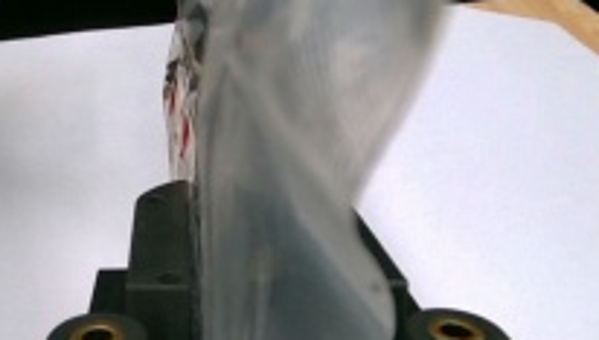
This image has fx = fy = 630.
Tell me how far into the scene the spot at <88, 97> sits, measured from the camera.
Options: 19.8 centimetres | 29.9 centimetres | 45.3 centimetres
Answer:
45.3 centimetres
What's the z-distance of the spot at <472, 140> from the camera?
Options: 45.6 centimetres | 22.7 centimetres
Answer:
45.6 centimetres
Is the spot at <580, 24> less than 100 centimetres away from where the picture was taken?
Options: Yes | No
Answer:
Yes
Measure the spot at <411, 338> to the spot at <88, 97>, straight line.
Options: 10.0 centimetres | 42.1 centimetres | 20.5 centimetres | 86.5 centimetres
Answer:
42.1 centimetres
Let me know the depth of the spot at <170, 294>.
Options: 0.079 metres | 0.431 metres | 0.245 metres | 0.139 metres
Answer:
0.079 metres
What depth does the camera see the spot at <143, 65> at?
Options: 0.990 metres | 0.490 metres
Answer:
0.490 metres
